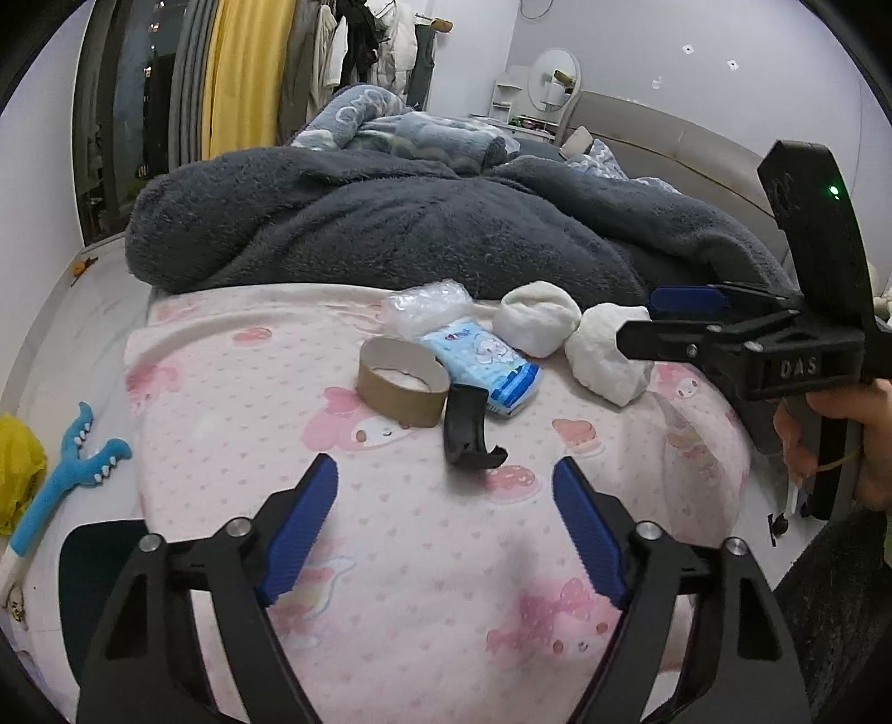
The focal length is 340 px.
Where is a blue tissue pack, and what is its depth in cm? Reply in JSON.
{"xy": [475, 358], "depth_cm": 19.9}
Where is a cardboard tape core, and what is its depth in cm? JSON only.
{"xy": [416, 408], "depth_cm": 16.7}
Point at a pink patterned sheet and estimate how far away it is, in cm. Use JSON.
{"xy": [444, 597], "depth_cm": 11.1}
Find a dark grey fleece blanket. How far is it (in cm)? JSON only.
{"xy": [258, 214], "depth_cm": 22.5}
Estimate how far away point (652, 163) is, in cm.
128.8
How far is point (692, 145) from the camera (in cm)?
113.0
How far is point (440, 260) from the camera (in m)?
0.270
